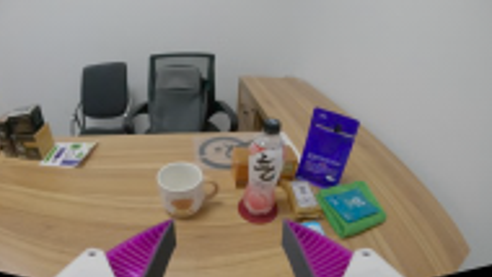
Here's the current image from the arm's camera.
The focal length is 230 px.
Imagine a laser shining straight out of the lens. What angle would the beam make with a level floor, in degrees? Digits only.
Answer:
30
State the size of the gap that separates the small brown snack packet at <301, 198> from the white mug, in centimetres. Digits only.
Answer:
16
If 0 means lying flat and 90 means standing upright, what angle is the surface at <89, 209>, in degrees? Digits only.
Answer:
0
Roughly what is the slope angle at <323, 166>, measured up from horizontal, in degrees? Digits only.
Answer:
79
